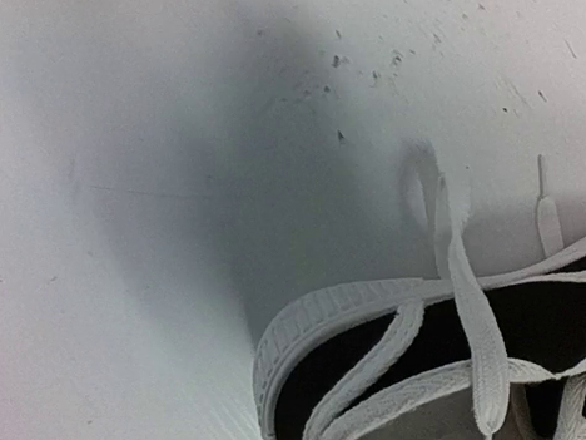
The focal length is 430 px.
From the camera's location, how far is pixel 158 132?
7.39 inches

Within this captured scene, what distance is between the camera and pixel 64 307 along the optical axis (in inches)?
7.71

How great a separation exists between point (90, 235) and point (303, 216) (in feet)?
0.337

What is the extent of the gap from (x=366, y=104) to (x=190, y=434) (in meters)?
0.175

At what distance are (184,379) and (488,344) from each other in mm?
140

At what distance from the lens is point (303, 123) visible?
18.1 centimetres

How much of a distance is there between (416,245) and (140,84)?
0.145 meters

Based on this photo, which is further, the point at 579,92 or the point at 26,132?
the point at 26,132

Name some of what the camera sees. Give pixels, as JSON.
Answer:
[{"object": "shoe", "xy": [348, 320]}]

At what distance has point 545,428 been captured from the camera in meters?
0.143

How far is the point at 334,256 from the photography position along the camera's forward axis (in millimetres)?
182

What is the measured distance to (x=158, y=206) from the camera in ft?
0.619

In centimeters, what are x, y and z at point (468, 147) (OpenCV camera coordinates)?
(7.5, -3.2, 17.4)

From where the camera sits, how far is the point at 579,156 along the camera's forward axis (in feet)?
0.553

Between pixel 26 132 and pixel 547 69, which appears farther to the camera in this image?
pixel 26 132

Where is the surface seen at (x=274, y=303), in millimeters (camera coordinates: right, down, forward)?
(-8, 36, 185)

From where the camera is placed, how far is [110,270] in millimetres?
192
